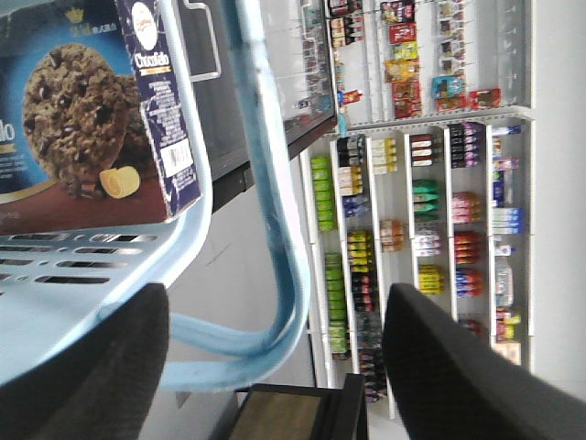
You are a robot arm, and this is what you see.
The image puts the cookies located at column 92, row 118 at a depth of 9.6 in.
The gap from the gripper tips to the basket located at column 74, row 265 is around 8.1 in.
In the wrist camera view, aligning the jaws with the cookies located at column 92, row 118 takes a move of 3.9 in to the left and 0.9 in up.
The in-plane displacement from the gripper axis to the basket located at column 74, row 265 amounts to 4.9 in to the left and 2.7 in down.
